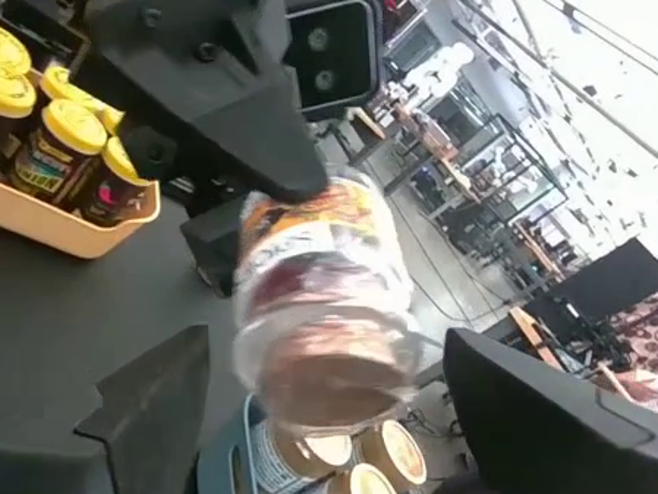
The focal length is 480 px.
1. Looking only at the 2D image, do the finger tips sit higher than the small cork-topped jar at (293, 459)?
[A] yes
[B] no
A
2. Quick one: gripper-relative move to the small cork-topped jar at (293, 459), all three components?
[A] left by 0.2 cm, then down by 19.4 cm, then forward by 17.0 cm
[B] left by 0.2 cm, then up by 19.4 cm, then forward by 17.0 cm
A
